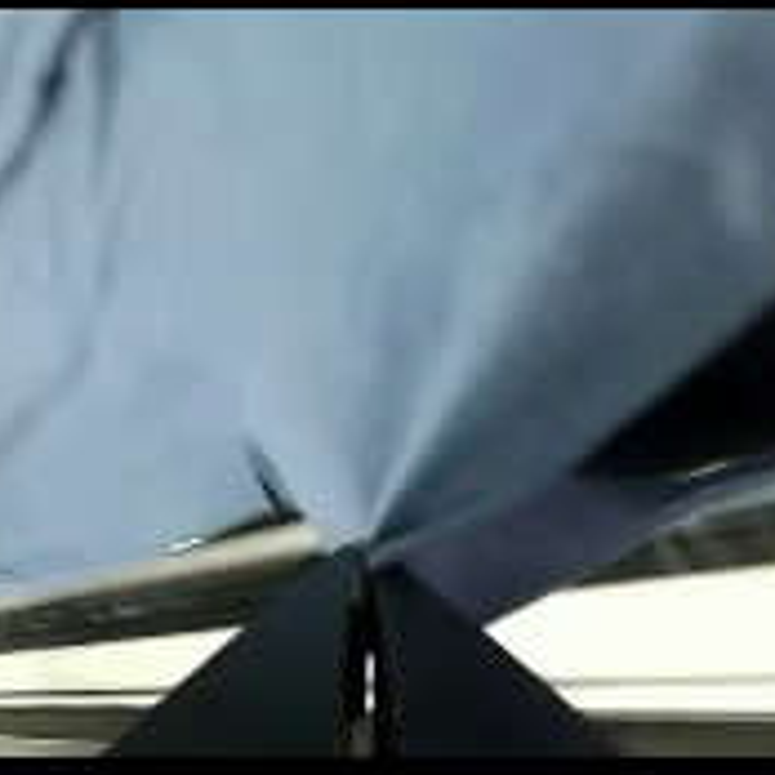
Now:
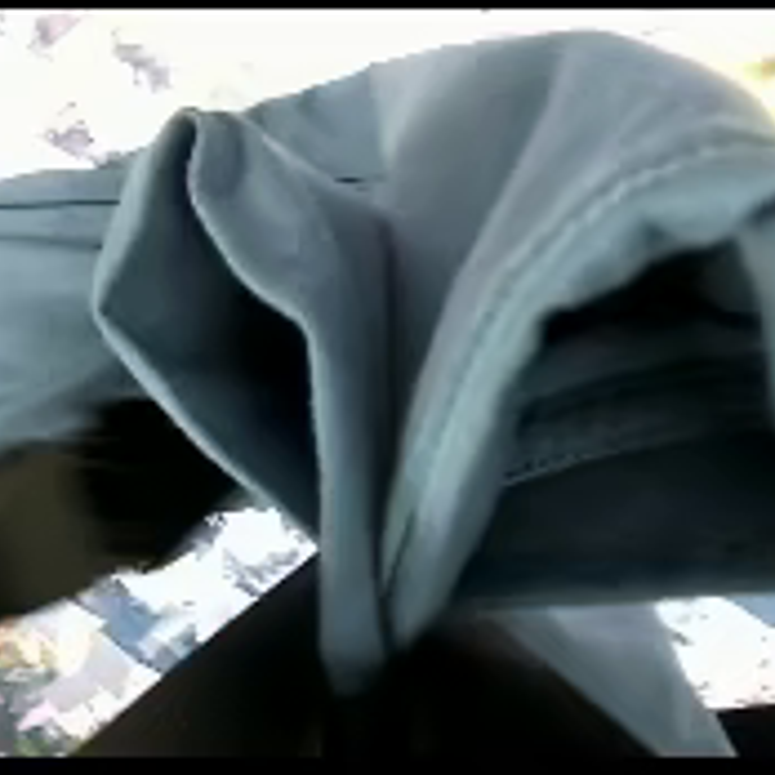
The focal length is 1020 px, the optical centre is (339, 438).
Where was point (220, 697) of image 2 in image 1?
on the gripper
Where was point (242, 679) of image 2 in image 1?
on the gripper
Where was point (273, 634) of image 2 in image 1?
on the gripper
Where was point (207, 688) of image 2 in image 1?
on the gripper
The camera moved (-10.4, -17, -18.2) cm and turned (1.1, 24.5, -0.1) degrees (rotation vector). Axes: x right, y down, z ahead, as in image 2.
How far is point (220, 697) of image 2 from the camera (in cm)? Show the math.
Match in image 1: it moves with the camera, so can't triangulate
Depth: about 11.0 cm
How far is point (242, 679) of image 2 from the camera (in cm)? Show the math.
Match in image 1: it moves with the camera, so can't triangulate
Depth: about 11.4 cm
